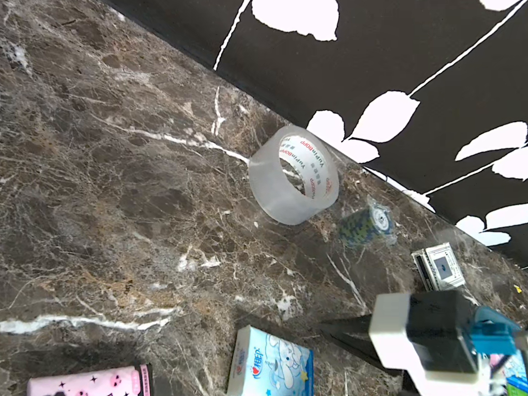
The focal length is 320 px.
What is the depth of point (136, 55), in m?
0.344
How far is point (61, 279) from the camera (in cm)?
23.3
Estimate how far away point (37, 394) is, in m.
0.182
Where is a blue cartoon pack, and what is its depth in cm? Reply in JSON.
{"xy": [272, 365], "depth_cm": 26.8}
